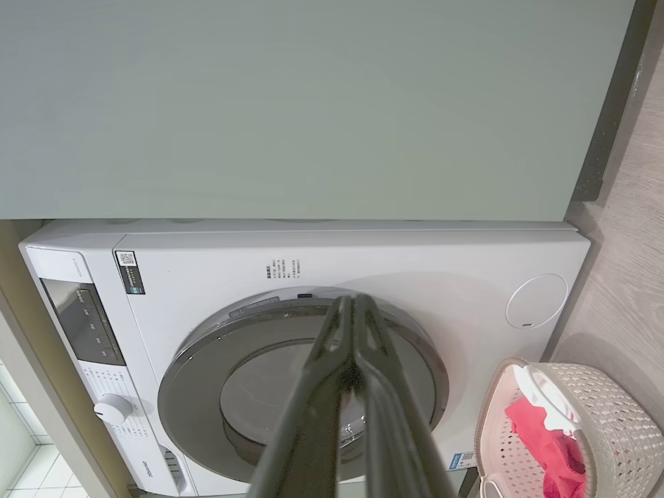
Input: Distance of the surface at [660, 96] from the lens, in inches?
Output: 18.5 inches
Input: Which has more distance from the camera: the surface at [90, 412] or the surface at [172, 361]?
Output: The surface at [90, 412]
Input: Estimate the distance that separates the surface at [186, 200] and the surface at [90, 412]. (in inches)
Output: 19.8 inches
Input: Estimate the camera's range to the surface at [186, 200]. (in inches)
Output: 18.7 inches
Input: Has the surface at [184, 484] got more than 60 inches of space between it and the camera?
Output: No
Input: between the surface at [643, 136] and the surface at [491, 454] which is further from camera
Output: The surface at [491, 454]
Input: How distant is the surface at [184, 484] from the surface at [491, 454], in inches?
Output: 26.8 inches
